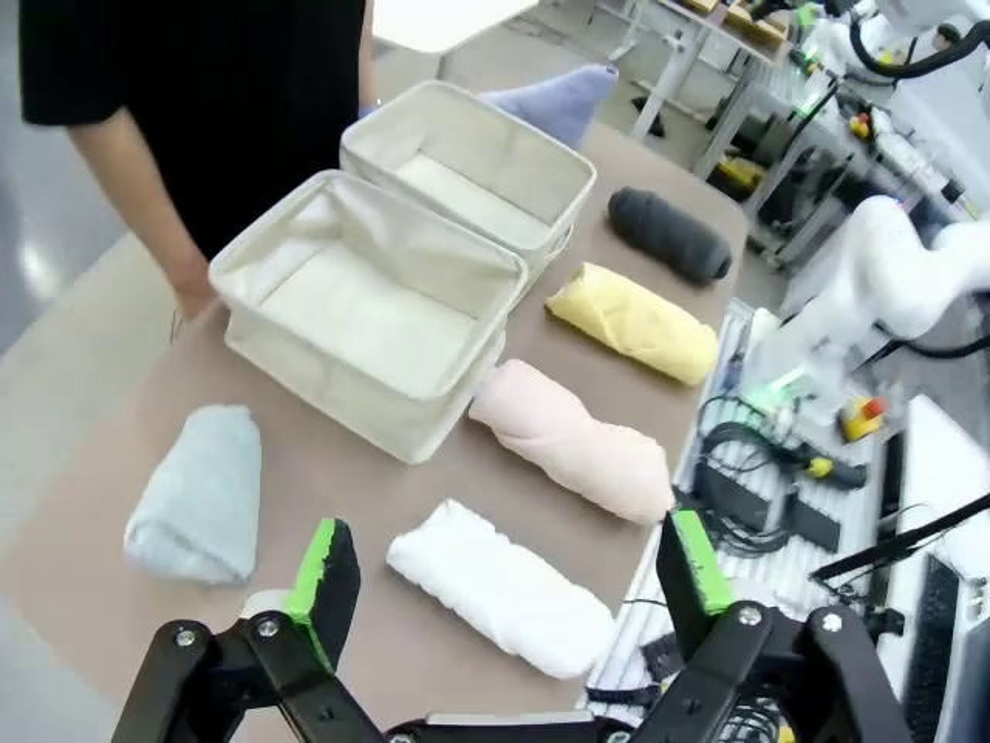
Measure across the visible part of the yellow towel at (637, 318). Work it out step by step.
True size ≈ 8.6 cm
Edges: (620, 351), (652, 293)
Apparent size = √((652 - 620)² + (351 - 293)²) = 66 px
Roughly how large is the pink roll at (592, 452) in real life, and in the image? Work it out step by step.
True size ≈ 24.2 cm
Edges: (481, 387), (674, 501)
Apparent size = √((674 - 481)² + (501 - 387)²) = 224 px
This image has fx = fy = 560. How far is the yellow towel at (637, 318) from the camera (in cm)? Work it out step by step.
Distance from the camera = focal length · true size / apparent size = 560 · 8.6 / 66 = 73.0 cm
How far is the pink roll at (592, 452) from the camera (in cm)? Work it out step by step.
Distance from the camera = focal length · true size / apparent size = 560 · 24.2 / 224 = 60.5 cm
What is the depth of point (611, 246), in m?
0.830
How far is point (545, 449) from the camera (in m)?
0.570
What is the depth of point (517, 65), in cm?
270.7
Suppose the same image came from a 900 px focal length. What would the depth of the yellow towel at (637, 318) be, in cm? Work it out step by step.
Distance from the camera = focal length · true size / apparent size = 900 · 8.6 / 66 = 117.3 cm
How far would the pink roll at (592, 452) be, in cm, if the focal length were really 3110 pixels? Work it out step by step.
Distance from the camera = focal length · true size / apparent size = 3110 · 24.2 / 224 = 336.0 cm
